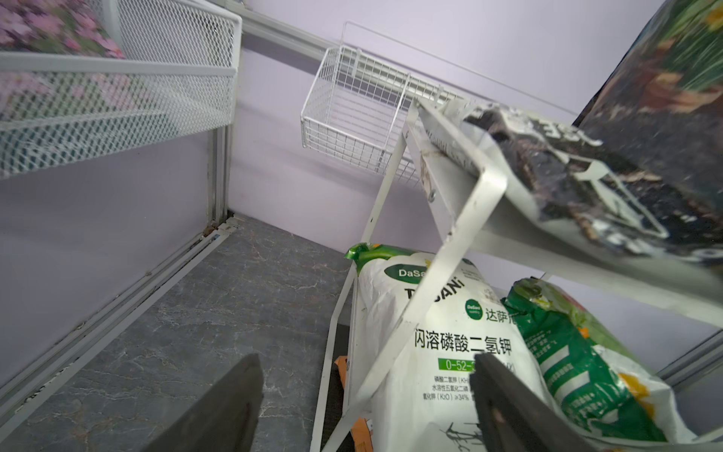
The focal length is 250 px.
Question: Can you confirm the white fertilizer bag located at <449, 344> lies to the right of the end effector? True or false?
Answer: true

Question: Along the gripper's pointing direction, how far is the fingertip plane from the white fertilizer bag located at <449, 344>? Measure in cm.
Answer: 9.1 cm

